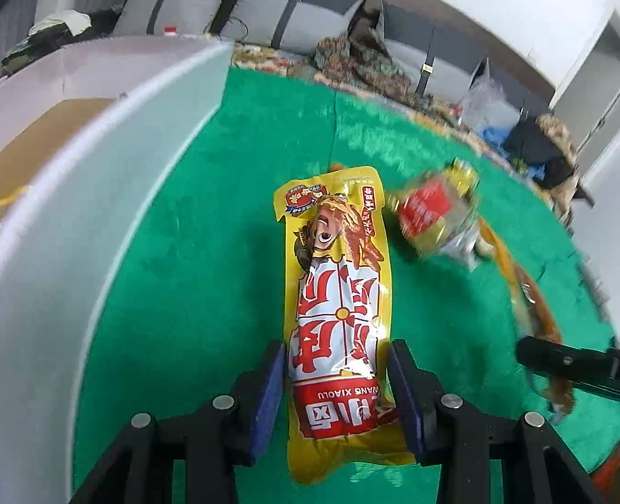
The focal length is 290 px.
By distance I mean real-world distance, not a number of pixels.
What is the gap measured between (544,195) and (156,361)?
153.2 centimetres

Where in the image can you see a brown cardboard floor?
[26,157]

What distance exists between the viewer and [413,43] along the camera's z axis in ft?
3.291

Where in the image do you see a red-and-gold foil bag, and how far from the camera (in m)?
(430, 215), 0.249 m

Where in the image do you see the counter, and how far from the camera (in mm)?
[202,280], 192 mm

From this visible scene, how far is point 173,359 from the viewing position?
152 mm

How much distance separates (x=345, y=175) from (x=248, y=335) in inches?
4.61

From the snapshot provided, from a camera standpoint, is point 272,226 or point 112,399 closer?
point 112,399

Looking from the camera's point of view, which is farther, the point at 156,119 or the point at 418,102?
the point at 418,102

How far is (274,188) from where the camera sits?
0.279 meters

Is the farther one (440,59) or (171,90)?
(440,59)

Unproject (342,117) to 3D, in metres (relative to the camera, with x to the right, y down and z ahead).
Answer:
(0.052, -0.234, 0.458)

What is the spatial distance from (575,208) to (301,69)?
1535mm

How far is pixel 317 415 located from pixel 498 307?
0.271 metres

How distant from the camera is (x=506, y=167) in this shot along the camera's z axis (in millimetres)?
981

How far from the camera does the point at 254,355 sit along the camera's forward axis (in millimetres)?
170

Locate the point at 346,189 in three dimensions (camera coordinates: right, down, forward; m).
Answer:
(0.021, -0.037, 0.163)

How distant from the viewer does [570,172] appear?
37.28 inches

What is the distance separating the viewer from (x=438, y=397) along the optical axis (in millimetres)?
75

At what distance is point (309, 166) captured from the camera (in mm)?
323
